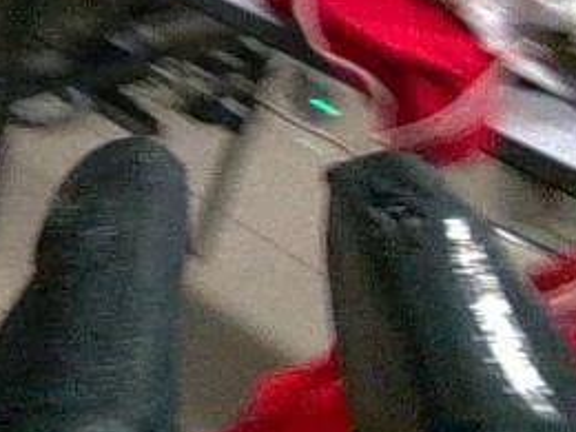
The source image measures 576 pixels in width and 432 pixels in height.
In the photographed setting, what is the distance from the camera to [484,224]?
81mm

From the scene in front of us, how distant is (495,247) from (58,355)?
3.7 cm

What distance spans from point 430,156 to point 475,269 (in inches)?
20.79

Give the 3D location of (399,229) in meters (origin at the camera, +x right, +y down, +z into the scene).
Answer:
(0.009, 0.001, 0.078)

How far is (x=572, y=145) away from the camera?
0.629m

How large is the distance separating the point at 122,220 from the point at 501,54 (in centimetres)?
59.1

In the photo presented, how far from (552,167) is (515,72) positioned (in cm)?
11.3

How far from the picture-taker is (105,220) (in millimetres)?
77

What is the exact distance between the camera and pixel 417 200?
0.082m

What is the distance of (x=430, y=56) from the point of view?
60.5 cm

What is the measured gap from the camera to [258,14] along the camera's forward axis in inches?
26.45

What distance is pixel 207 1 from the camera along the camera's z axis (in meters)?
0.695

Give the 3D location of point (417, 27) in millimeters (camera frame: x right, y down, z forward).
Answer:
(91, -135, 643)

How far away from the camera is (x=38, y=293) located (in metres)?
0.070

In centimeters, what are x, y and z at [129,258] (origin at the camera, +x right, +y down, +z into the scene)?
(-1.3, 0.3, 7.3)

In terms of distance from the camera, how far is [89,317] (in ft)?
0.216
